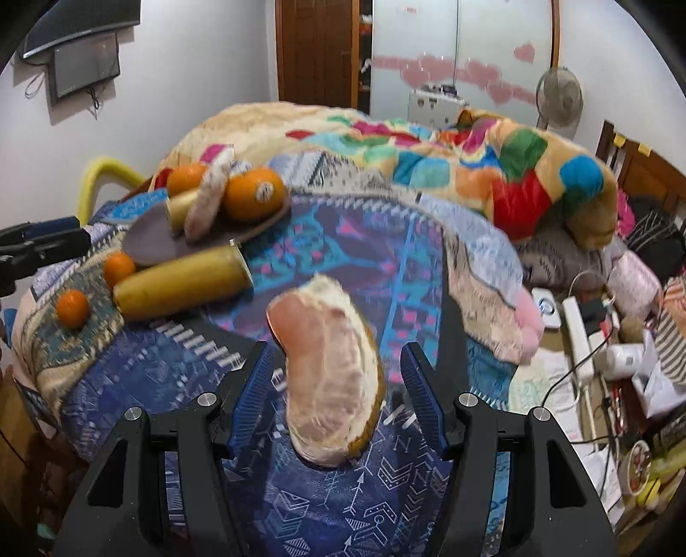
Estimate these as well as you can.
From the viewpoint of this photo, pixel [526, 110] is 125 centimetres away.
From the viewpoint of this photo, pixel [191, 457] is 5 centimetres away.
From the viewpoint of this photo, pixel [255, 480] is 10 centimetres away.
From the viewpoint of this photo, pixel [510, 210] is 41 centimetres away.
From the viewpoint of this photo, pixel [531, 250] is 43 centimetres away.
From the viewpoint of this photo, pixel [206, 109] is 146 centimetres away.
